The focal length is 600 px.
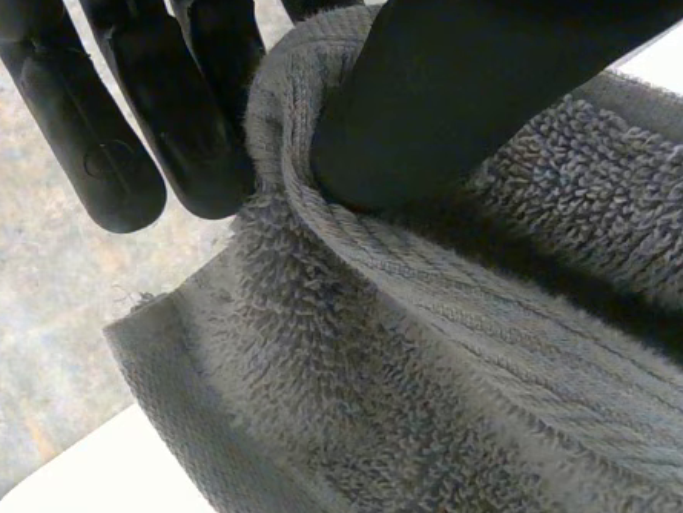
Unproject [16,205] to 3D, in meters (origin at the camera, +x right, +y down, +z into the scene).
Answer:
(-0.327, -0.051, 0.575)

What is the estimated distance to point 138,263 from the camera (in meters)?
0.626

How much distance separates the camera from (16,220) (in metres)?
0.577

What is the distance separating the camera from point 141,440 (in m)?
0.554

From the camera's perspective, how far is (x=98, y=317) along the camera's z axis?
24.38 inches

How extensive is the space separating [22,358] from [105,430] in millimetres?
114

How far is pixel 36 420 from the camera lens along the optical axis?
0.613 m

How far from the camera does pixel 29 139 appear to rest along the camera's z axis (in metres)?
0.570

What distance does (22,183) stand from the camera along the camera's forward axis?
57.4cm

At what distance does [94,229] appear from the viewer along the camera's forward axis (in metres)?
0.605

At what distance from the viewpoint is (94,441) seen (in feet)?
2.002

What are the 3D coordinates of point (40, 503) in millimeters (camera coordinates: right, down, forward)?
(-280, 230, 547)

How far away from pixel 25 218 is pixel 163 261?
146 millimetres

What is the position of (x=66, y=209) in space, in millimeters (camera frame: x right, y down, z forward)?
(-282, -48, 593)
